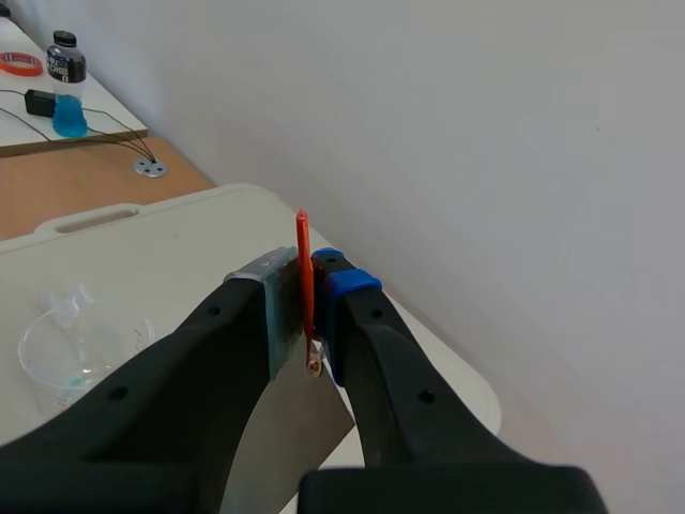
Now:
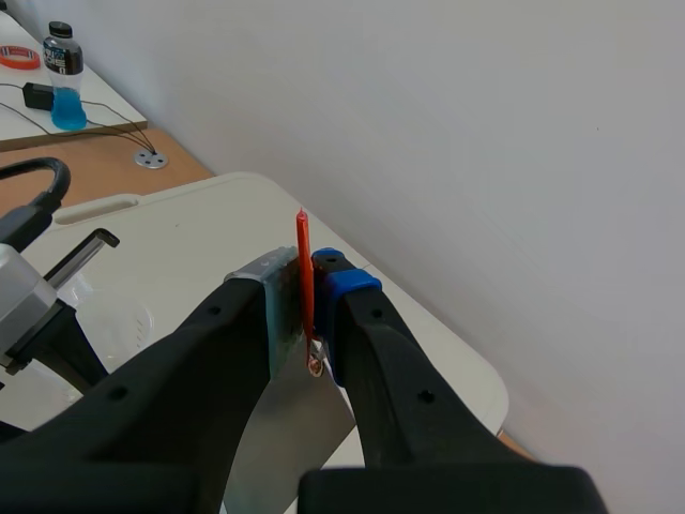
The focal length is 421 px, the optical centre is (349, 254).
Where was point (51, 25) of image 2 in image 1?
[56, 34]
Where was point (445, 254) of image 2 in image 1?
[442, 268]
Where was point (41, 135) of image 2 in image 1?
[41, 141]
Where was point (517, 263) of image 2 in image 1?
[513, 279]
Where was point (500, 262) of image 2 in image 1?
[496, 277]
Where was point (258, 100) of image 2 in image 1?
[259, 111]
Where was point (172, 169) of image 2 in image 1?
[172, 178]
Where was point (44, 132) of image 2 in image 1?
[45, 138]
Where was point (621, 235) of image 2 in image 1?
[615, 252]
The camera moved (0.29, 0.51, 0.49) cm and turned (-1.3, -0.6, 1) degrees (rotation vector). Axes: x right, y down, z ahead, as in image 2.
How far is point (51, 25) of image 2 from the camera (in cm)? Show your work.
Same point in image 1: (56, 34)
Lens distortion: small
Without the rotation = (56, 34) rotated by (1.3, 0.6, -1) degrees = (55, 29)
Parallax in x = 55 - 51 = 4 px, too small to triangulate
Depth ≈ 82.0 cm
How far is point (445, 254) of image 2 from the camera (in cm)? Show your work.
Same point in image 1: (442, 268)
Lens distortion: small
Without the rotation = (442, 268) rotated by (1.3, 0.6, -1) degrees = (447, 257)
Parallax in y = 257 - 254 = 3 px, too small to triangulate
Depth ≈ 71.0 cm
